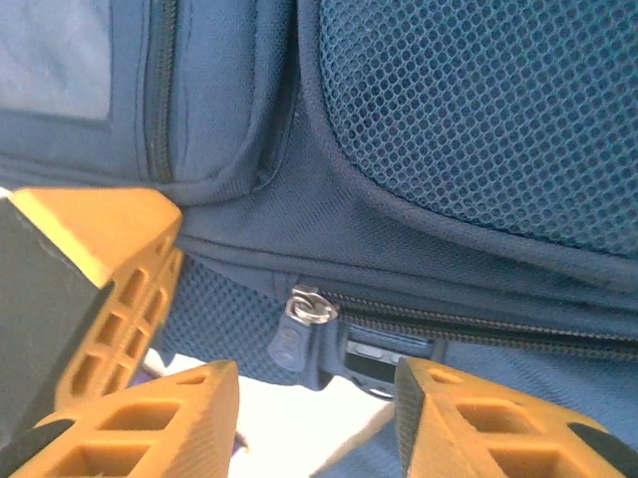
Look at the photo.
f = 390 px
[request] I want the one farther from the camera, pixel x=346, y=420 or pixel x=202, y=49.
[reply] Pixel x=346, y=420.
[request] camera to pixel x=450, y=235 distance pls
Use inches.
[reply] It's 3.7 inches away.
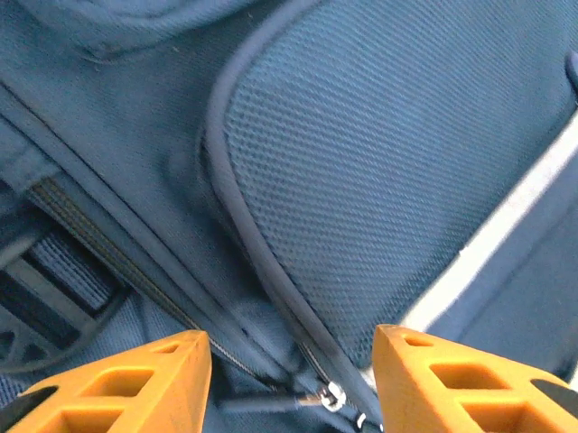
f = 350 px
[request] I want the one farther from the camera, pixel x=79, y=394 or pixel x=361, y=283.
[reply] Pixel x=361, y=283.
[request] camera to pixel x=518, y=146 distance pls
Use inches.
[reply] It's 5.9 inches away.
